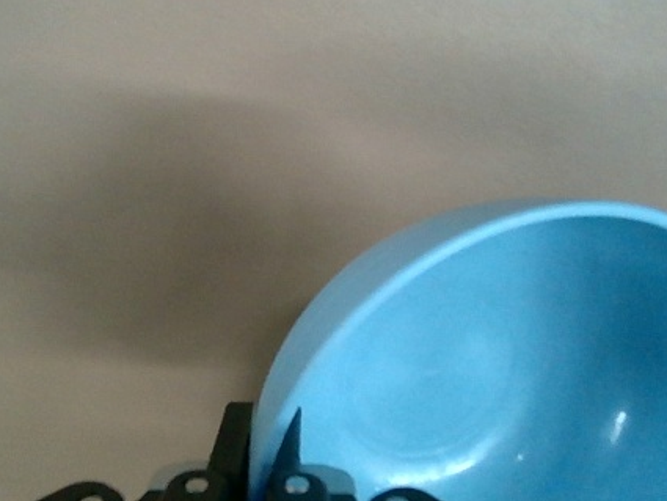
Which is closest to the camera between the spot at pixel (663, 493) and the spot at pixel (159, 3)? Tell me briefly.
The nearer one is the spot at pixel (663, 493).
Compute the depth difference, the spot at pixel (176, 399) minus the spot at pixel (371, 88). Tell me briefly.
Around 56 millimetres deeper.
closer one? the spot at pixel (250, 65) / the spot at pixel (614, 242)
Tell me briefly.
It looks like the spot at pixel (614, 242) is nearer.
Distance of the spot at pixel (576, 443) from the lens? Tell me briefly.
Roughly 183 millimetres from the viewpoint.
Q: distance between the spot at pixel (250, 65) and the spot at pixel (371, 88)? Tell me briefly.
approx 55 millimetres
